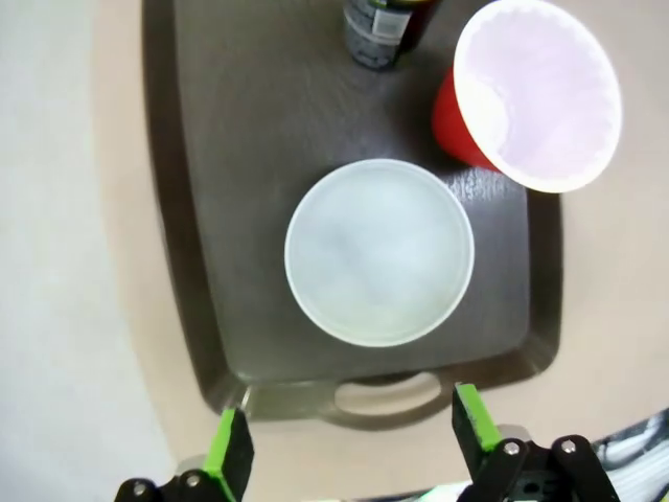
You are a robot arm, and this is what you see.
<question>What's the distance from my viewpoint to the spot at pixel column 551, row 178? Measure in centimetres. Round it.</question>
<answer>In this image, the depth of the spot at pixel column 551, row 178 is roughly 16 cm.</answer>
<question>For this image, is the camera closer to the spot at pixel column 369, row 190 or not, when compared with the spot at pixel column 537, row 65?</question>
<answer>No.</answer>
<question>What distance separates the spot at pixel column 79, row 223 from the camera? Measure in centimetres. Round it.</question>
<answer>The spot at pixel column 79, row 223 is at a depth of 26 cm.</answer>
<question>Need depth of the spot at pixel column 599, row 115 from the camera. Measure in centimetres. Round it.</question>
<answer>The z-distance from the camera to the spot at pixel column 599, row 115 is 15 cm.</answer>
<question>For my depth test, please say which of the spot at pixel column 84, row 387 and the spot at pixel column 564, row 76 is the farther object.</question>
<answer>Ranking the spot at pixel column 84, row 387 and the spot at pixel column 564, row 76 by depth, the farther comes out as the spot at pixel column 84, row 387.</answer>
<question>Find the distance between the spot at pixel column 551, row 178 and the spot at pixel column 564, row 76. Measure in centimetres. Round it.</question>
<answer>The 3D distance between the spot at pixel column 551, row 178 and the spot at pixel column 564, row 76 comes to 7 cm.</answer>
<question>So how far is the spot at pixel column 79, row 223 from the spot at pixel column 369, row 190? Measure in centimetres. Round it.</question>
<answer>Measured point to point, the spot at pixel column 79, row 223 and the spot at pixel column 369, row 190 are 24 cm apart.</answer>
